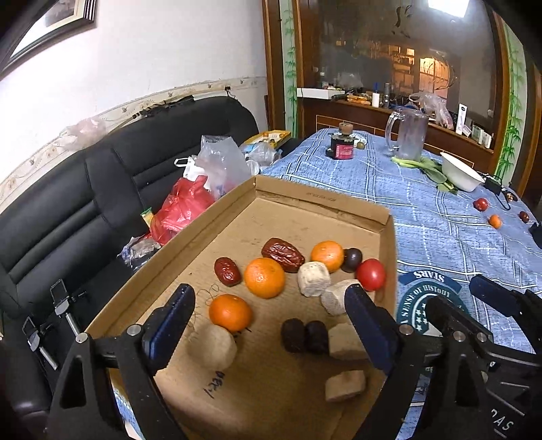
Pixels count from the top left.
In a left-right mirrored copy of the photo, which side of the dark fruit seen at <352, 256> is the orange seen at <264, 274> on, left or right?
Right
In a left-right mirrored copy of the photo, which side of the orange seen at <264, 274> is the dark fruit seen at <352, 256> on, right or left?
Left
